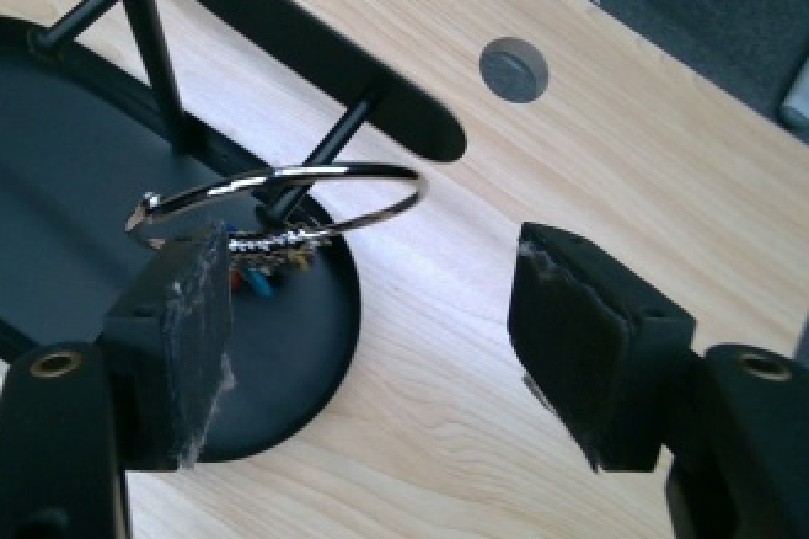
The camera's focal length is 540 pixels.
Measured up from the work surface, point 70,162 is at 0.0 inches.
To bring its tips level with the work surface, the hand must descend 7.8 inches.
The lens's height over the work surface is 12.1 inches.
